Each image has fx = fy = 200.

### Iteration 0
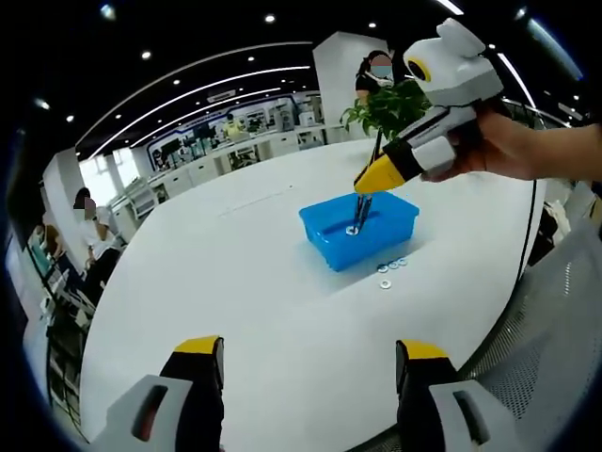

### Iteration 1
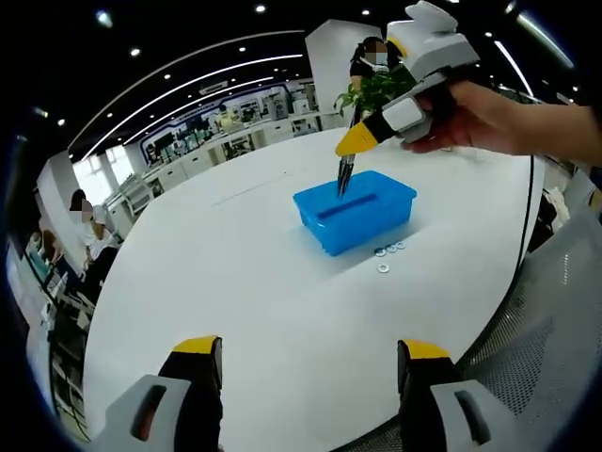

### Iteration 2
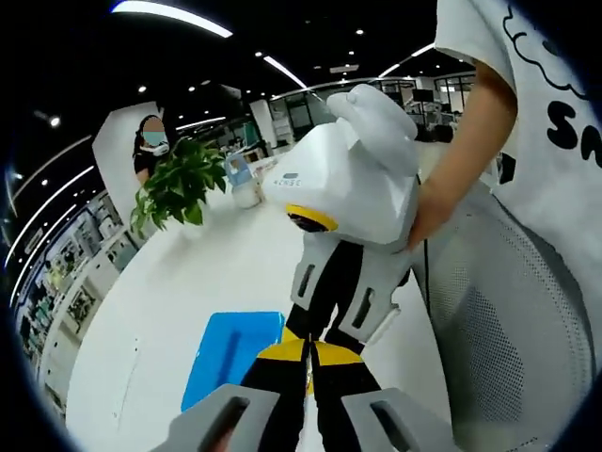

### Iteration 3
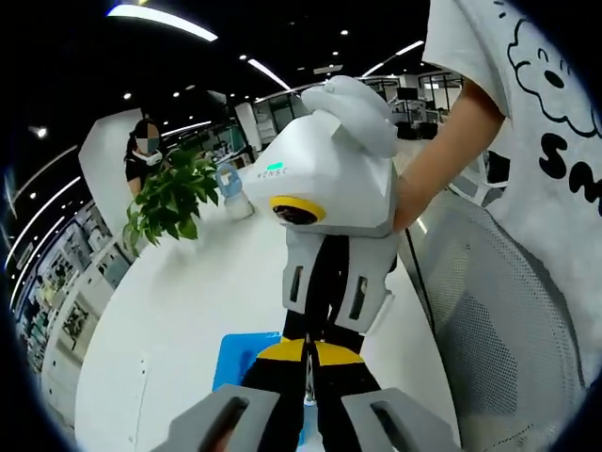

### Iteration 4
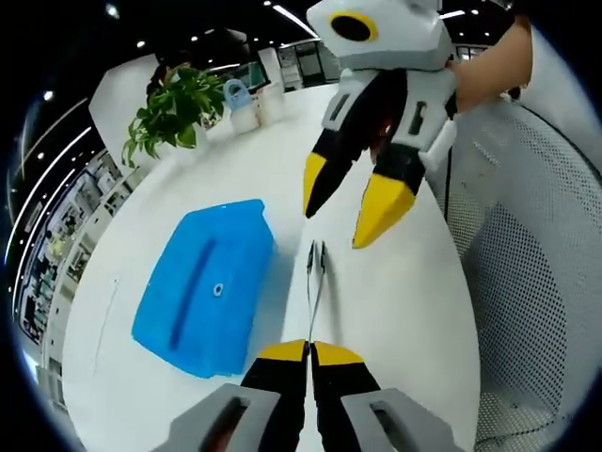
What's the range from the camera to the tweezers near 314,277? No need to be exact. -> approx. 18 cm
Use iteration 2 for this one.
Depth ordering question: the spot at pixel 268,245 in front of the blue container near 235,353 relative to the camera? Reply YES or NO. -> NO
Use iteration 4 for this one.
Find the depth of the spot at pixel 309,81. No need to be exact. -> approx. 422 cm
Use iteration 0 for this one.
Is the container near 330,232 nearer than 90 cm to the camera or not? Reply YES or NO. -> YES
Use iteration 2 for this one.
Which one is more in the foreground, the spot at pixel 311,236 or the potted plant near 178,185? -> the spot at pixel 311,236
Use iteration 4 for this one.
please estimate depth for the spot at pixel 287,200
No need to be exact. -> approx. 27 cm
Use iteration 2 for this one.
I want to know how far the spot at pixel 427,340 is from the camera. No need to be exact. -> approx. 20 cm
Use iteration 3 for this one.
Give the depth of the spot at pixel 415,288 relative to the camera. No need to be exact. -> approx. 31 cm
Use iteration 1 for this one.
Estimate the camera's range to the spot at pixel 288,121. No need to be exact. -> approx. 230 cm
